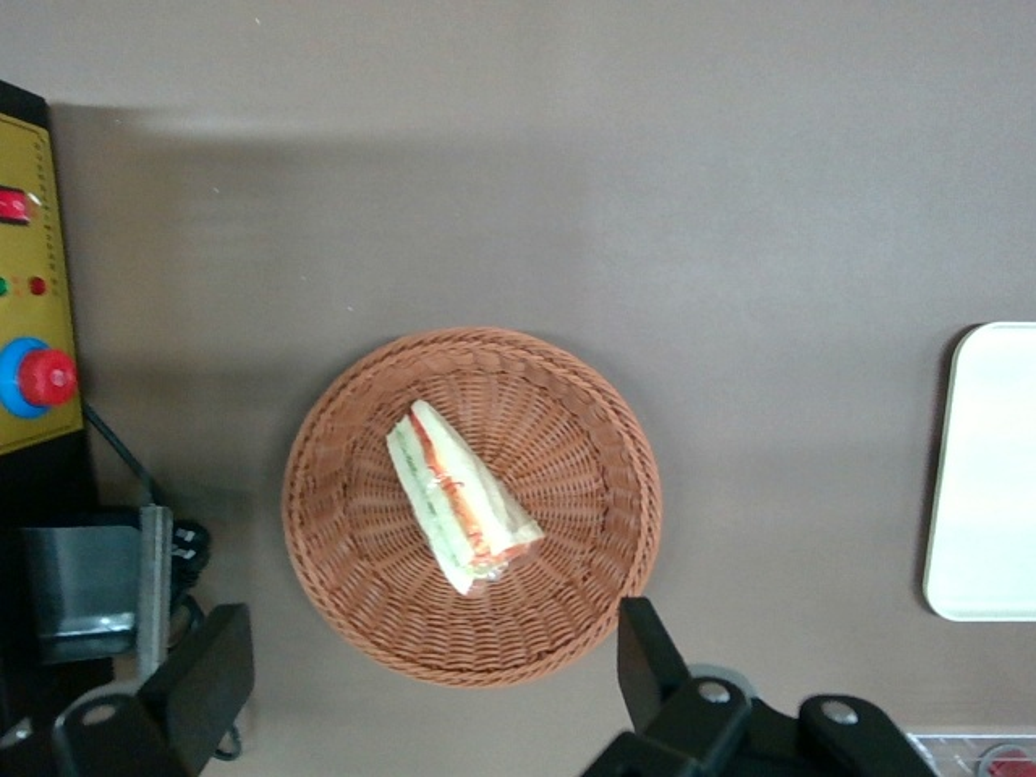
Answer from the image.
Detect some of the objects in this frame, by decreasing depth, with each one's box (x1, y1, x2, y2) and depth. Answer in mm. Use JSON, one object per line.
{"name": "white tray", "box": [924, 322, 1036, 622], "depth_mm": 551}
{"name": "brown wicker basket", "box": [283, 329, 660, 686], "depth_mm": 515}
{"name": "yellow control box", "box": [0, 113, 83, 455], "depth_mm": 465}
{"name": "wrapped sandwich", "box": [387, 400, 544, 596], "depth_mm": 427}

